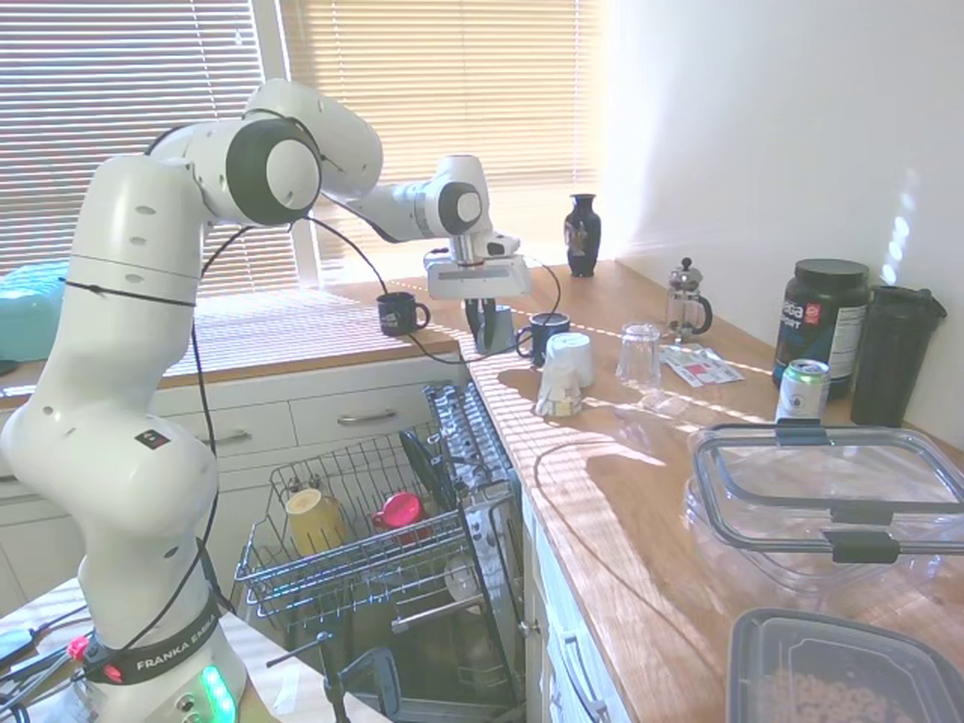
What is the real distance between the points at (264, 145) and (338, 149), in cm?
15.1
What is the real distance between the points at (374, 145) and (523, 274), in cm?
38.0
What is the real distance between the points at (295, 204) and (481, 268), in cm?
50.3
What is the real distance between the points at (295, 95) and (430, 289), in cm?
50.6
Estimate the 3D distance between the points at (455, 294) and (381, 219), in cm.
20.8
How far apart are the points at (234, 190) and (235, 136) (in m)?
0.051
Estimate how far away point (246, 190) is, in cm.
57.1
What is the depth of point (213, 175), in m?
0.582
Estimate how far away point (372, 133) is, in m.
0.754
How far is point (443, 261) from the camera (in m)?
1.090
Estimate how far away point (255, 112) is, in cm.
65.4
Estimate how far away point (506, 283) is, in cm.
105.8
